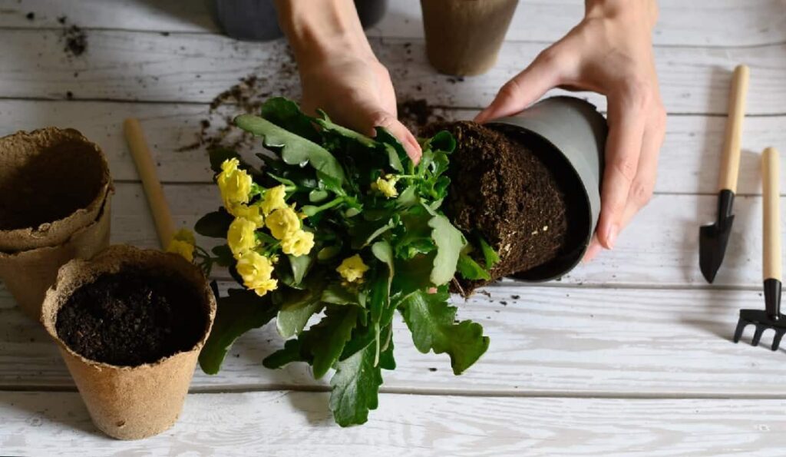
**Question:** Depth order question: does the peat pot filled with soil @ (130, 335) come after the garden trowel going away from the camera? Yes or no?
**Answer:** No.

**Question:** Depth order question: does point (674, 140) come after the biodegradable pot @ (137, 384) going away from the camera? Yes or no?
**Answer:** Yes.

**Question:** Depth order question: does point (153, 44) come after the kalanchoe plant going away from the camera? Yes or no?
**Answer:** Yes.

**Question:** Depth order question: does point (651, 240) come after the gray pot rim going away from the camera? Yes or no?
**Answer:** Yes.

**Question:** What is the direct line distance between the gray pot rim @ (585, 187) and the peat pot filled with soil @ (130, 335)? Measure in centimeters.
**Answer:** ~33 centimetres

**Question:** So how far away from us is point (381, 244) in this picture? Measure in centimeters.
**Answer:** 77 centimetres from the camera.

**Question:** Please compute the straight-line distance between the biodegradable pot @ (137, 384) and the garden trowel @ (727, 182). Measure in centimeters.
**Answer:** The distance is about 51 centimetres.

